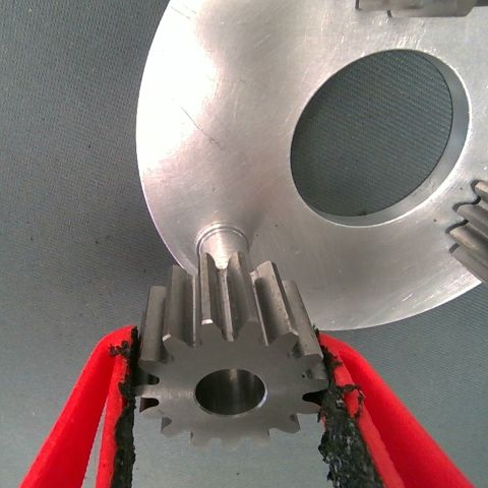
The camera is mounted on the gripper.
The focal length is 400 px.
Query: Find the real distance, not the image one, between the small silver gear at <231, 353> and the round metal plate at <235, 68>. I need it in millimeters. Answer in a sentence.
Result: Going straight from the small silver gear at <231, 353> to the round metal plate at <235, 68> covers 73 mm.
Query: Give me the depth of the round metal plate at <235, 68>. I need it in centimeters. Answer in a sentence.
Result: The range from the camera to the round metal plate at <235, 68> is 10.4 cm.
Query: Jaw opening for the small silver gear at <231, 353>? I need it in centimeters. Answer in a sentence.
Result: The small silver gear at <231, 353> has a width of 3.7 cm.
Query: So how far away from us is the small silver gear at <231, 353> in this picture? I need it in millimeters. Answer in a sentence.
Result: The estimated depth of the small silver gear at <231, 353> from the camera is 78 mm.
